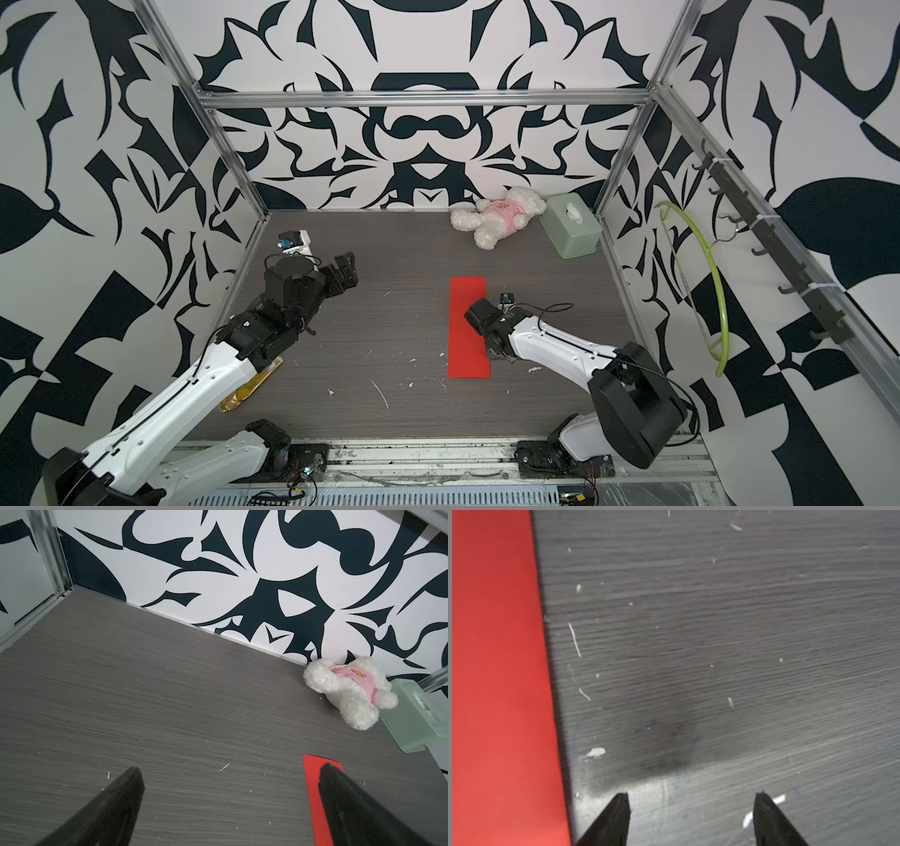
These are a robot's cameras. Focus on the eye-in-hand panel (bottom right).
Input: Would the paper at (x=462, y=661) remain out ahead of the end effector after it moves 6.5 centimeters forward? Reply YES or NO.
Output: NO.
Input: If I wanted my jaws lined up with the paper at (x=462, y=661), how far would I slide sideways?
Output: For the paper at (x=462, y=661): 11 centimeters to the left.
